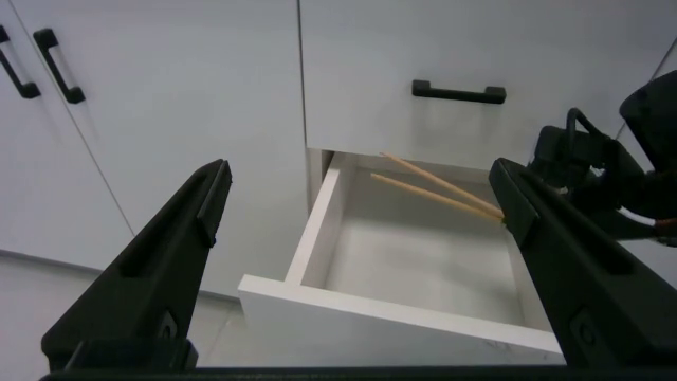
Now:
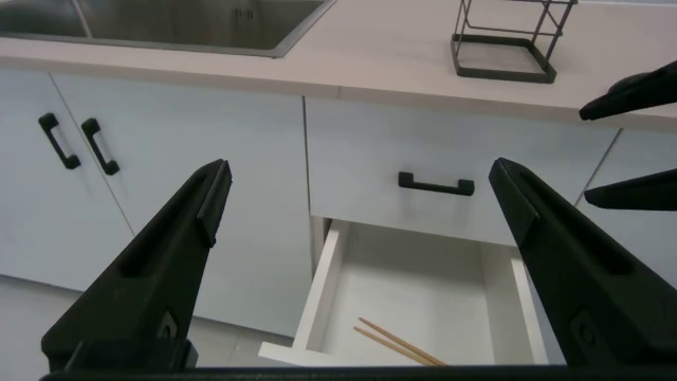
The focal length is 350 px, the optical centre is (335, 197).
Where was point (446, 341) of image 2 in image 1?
[466, 298]
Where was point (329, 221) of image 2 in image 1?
[330, 155]
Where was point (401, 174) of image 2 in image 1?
[415, 82]
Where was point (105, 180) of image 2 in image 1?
[69, 114]
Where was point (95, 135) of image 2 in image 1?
[52, 52]
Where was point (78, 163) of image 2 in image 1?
[37, 92]
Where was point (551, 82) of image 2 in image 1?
out of view
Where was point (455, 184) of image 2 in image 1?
[482, 90]
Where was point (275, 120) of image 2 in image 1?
[262, 14]
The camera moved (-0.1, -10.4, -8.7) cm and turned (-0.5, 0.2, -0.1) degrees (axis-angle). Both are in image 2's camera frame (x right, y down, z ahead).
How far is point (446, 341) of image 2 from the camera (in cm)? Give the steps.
In image 1: (466, 298)
Lens distortion: small
With the camera's turn undone = (466, 298) rotated by (0.5, -0.2, 0.1) degrees = (464, 295)
Disparity in y = 295 - 341 = -46 px
Pixels from centre = 295 - 197 = 98 px
Depth = (focal length * move down - pixels from centre * move ahead) / disparity = (350 * (-10.4) - 98 * (-8.7)) / (-46) = (-3640 - (-852.6)) / (-46) = -2787.4 / (-46) = 60.6 cm
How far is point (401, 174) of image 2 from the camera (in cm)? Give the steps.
In image 1: (415, 82)
Lens distortion: small
With the camera's turn undone = (415, 82) rotated by (0.5, -0.2, 0.1) degrees = (414, 79)
Disparity in y = 79 - 174 = -95 px
Pixels from centre = 79 - 197 = -118 px
Depth = (focal length * move down - pixels from centre * move ahead) / disparity = (350 * (-10.4) - (-118) * (-8.7)) / (-95) = (-3640 - 1026.6) / (-95) = -4666.6 / (-95) = 49.1 cm
